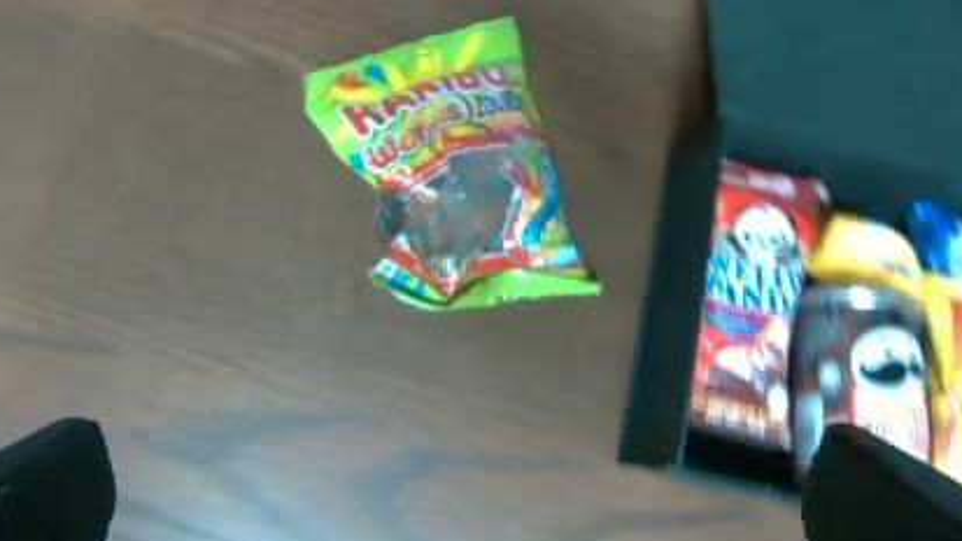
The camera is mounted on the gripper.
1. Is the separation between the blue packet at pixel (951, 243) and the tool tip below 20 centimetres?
No
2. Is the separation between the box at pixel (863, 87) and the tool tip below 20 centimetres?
No
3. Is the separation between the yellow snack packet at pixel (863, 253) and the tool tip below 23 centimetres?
No
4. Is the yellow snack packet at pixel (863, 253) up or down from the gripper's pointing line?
Down
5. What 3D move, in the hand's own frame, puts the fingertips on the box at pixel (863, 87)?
23.3 centimetres to the right, then 6.2 centimetres down, then 34.0 centimetres forward
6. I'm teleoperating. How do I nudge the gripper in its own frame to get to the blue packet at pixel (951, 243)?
27.8 centimetres to the right, then 13.7 centimetres down, then 29.3 centimetres forward
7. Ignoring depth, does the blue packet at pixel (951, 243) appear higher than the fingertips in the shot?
Yes
